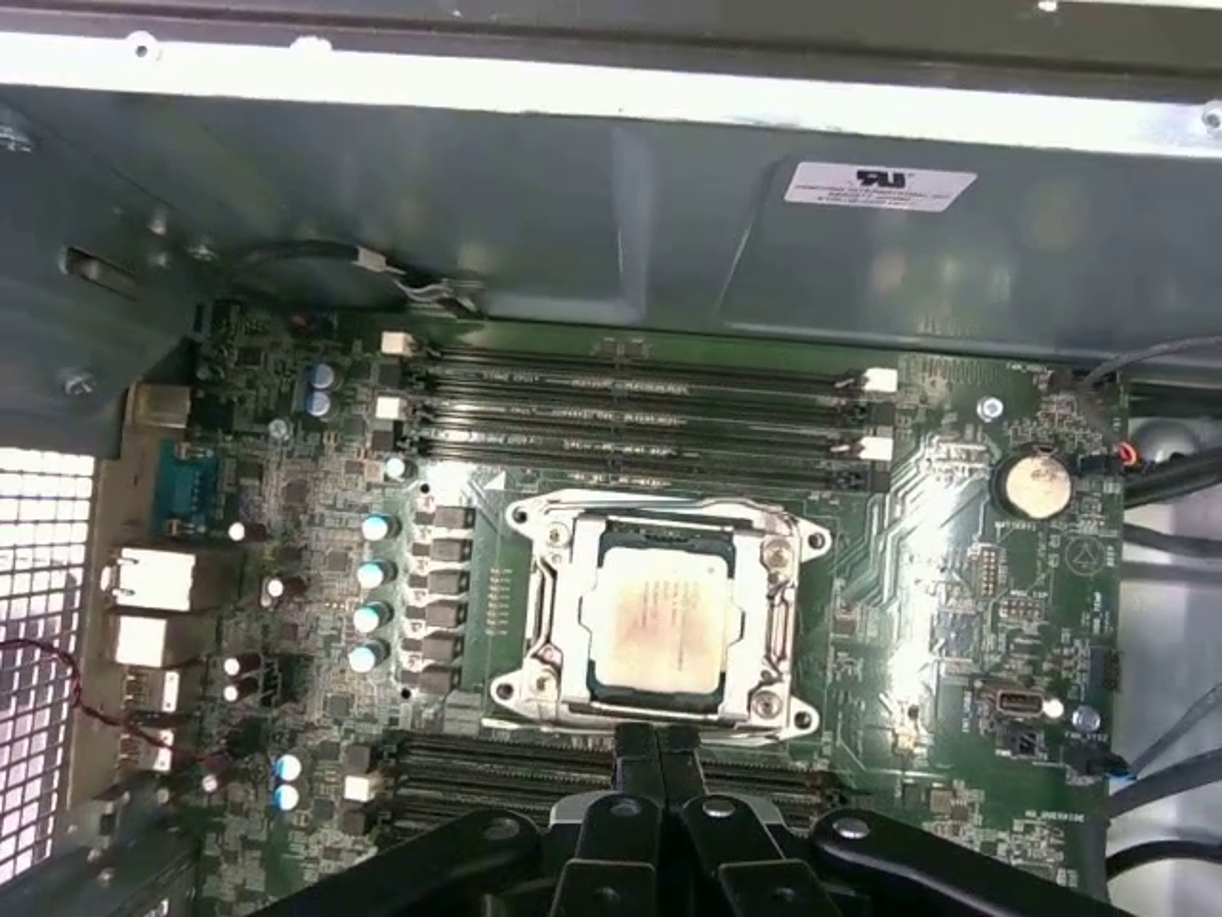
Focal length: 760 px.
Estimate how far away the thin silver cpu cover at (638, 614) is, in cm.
23.6
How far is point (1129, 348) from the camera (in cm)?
22.4
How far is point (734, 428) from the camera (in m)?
0.241
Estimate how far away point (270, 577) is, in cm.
23.8
